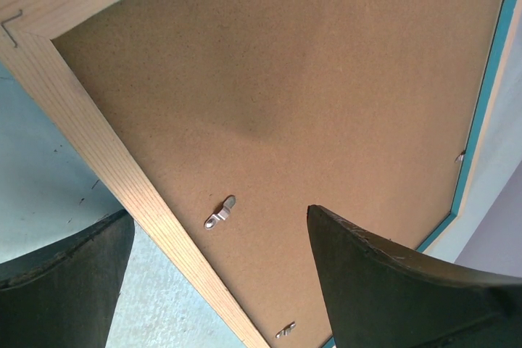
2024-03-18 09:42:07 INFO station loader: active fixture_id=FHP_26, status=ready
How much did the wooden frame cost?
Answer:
Can't tell from the photo.
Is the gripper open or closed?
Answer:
The gripper is open, with a gap between its two dark fingers.
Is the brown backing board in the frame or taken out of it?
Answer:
The brown board is in the frame.
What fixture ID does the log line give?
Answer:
FHP_26
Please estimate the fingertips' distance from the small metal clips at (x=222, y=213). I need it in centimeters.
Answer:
Roughly 3.2cm.
